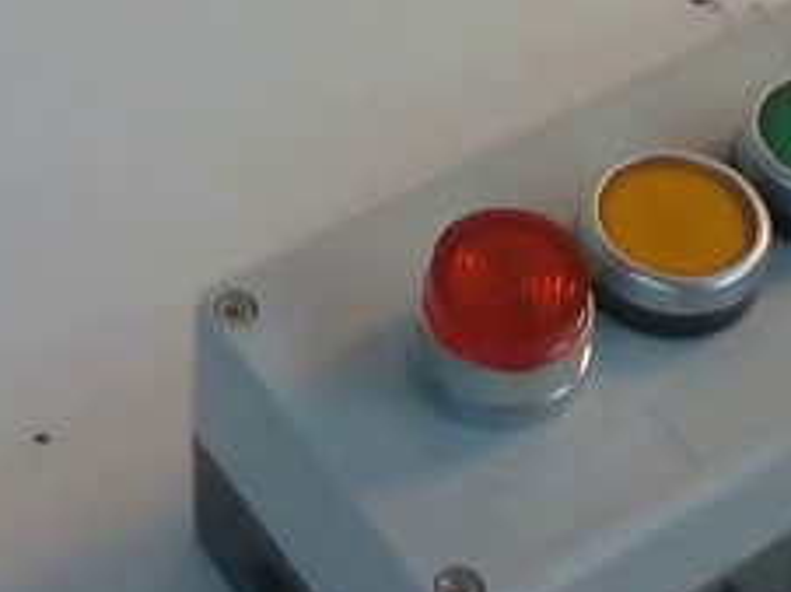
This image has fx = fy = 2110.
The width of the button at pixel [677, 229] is 2.8 cm.
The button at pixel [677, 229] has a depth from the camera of 32.6 cm.
